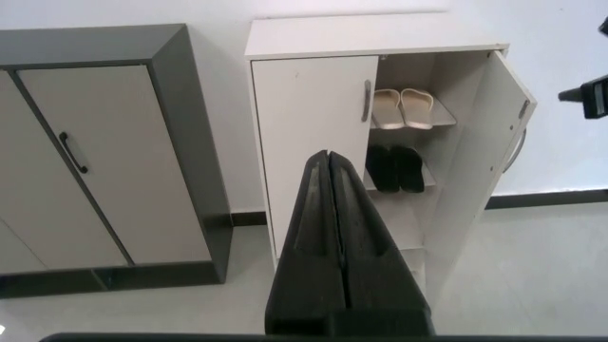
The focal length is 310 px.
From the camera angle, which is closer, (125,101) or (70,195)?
(125,101)

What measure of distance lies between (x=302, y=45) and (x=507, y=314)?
112.9 cm

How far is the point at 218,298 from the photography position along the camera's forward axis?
3.793 feet

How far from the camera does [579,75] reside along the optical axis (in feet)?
3.454

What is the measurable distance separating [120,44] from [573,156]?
1.657 metres

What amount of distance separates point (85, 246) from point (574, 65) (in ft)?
5.518

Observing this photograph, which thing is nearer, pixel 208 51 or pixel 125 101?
pixel 125 101

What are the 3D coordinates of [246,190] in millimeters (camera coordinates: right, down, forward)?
(-211, 52, 1302)

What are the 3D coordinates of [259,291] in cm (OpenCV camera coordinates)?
(-14.1, 41.7, 117.4)

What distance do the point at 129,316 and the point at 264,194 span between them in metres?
0.700

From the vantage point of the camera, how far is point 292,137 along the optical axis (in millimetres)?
781

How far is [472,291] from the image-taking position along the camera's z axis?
115.6 centimetres

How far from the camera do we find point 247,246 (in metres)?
1.311

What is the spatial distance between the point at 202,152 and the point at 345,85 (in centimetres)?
51.1

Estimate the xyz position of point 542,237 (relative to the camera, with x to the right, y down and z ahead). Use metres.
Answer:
(1.021, 0.245, 1.310)

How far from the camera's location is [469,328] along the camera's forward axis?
1.036 m

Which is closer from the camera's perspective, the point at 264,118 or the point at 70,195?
the point at 264,118

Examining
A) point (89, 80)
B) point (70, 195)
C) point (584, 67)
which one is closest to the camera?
point (89, 80)

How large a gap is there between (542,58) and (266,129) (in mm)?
939

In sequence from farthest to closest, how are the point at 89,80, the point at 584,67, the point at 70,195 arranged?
the point at 584,67, the point at 70,195, the point at 89,80

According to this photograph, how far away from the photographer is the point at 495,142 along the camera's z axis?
69.2cm

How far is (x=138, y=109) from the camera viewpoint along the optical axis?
711mm

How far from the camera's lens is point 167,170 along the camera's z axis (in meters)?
0.824
